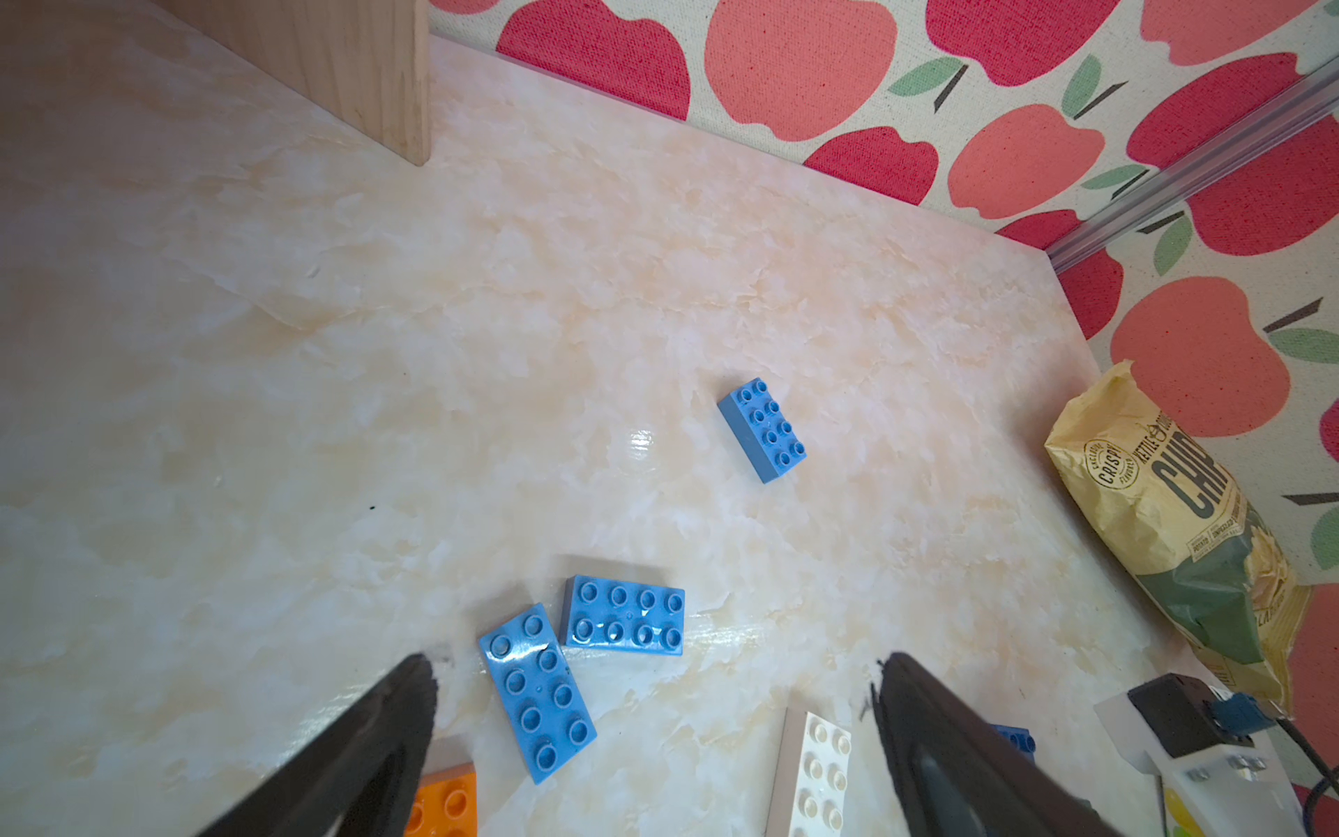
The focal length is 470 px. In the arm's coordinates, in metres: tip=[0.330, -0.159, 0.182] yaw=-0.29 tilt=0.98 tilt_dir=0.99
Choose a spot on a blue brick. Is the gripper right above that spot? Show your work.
Blue brick: pixel (523, 655)
Where the gripper would land: (536, 663)
Error right in the image ≈ -0.006 m
Error up in the image ≈ 0.003 m
Image right, in the arm's axes = (cos(yaw), sin(yaw)) = (cos(-0.29), sin(-0.29)) = (0.958, -0.286)
Image up, in the arm's axes = (-sin(yaw), cos(yaw)) = (0.286, 0.958)
Move = error right × image right + error up × image up = -0.006 × (0.958, -0.286) + 0.003 × (0.286, 0.958) = (-0.005, 0.005) m
Goal = tip + move = (0.330, -0.159) + (-0.005, 0.005) = (0.325, -0.154) m
Length of the move = √((-0.005)² + 0.005²) = 0.007 m
Lined up (within 0.02 m)? 0.007 < 0.02, so yes
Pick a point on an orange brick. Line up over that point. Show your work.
Orange brick: pixel (434, 806)
Where the gripper would land: (536, 663)
Error right in the image ≈ -0.035 m
Error up in the image ≈ -0.048 m
Image right, in the arm's axes = (cos(yaw), sin(yaw)) = (cos(-0.29), sin(-0.29)) = (0.958, -0.286)
Image up, in the arm's axes = (-sin(yaw), cos(yaw)) = (0.286, 0.958)
Move = error right × image right + error up × image up = -0.035 × (0.958, -0.286) + (-0.048) × (0.286, 0.958) = (-0.047, -0.036) m
Goal = tip + move = (0.330, -0.159) + (-0.047, -0.036) = (0.283, -0.195) m
Length of the move = √((-0.047)² + (-0.036)²) = 0.059 m
Lined up before the move (within 0.02 m)? 0.059 ≥ 0.02, so no
